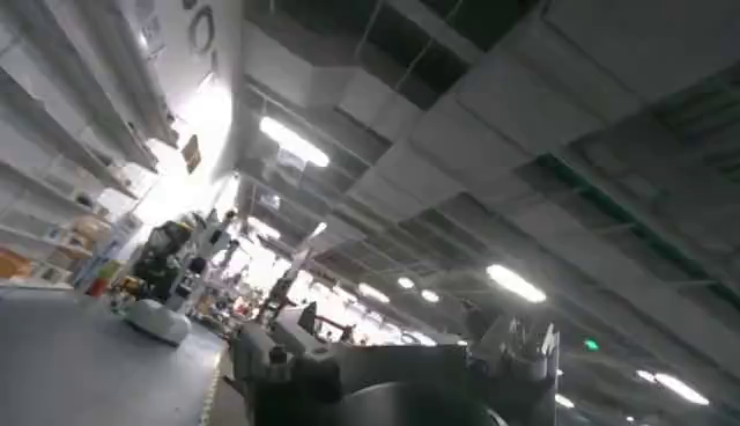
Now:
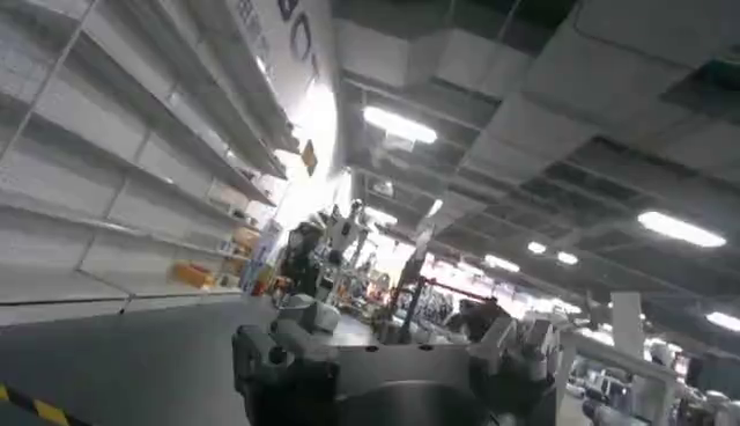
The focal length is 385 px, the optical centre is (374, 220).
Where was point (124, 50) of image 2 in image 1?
out of view
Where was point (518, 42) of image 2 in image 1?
[412, 95]
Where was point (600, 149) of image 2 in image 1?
[466, 205]
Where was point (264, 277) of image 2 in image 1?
[107, 275]
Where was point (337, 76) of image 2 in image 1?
[238, 79]
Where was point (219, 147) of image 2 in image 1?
[70, 121]
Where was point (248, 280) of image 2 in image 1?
[83, 276]
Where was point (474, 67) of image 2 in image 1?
[372, 107]
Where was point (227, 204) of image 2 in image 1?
[69, 187]
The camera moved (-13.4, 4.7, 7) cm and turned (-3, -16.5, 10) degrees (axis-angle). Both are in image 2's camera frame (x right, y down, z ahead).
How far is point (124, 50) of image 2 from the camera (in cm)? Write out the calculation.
In image 1: out of view, so can't triangulate
Depth ≈ 180.0 cm
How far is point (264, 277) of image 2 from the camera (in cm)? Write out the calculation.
In image 1: (107, 275)
Lens distortion: small
Corrected for the turn = (107, 275) rotated by (3, 16.5, -10) degrees = (257, 279)
Shift in x = 257 - 264 = -7 px, too small to triangulate
Depth ≈ 500.1 cm
